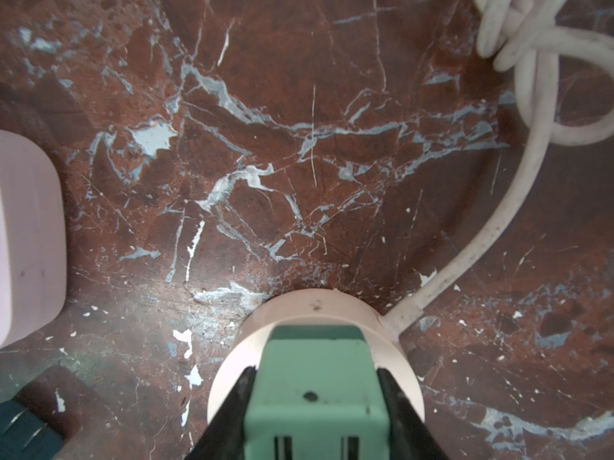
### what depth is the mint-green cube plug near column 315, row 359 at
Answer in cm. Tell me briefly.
Approximately 8.7 centimeters.

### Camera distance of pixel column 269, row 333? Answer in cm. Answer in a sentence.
Pixel column 269, row 333 sits about 10.6 centimeters away.

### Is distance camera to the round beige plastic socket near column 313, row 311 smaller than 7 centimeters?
No.

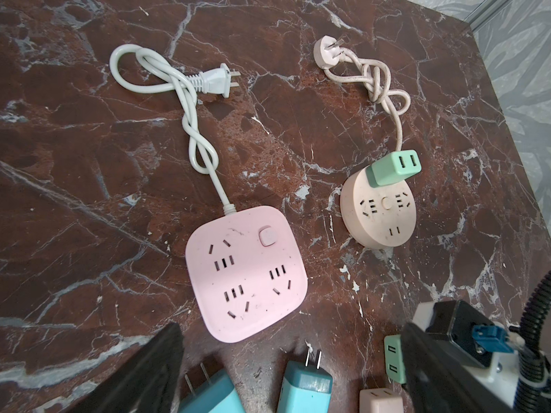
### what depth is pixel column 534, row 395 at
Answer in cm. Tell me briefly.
Approximately 12.7 centimeters.

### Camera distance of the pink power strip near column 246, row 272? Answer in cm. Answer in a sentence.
The pink power strip near column 246, row 272 sits about 20.8 centimeters away.

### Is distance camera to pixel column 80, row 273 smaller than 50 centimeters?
Yes.

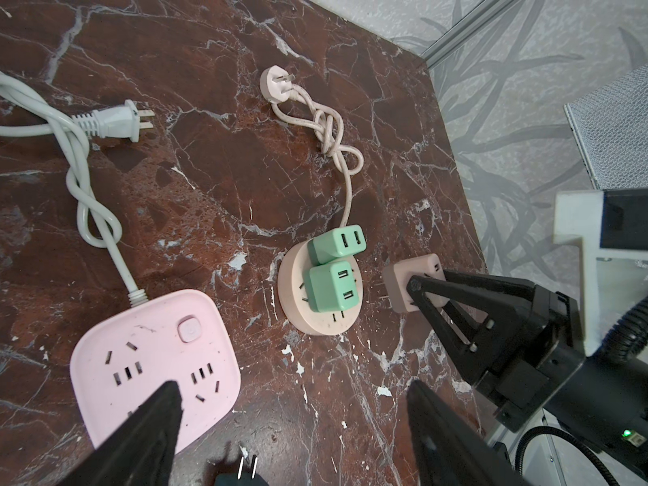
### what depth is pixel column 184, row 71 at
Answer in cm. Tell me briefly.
Approximately 27.2 centimeters.

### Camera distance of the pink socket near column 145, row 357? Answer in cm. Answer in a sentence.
The pink socket near column 145, row 357 sits about 17.7 centimeters away.

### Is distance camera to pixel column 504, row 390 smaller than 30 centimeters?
Yes.

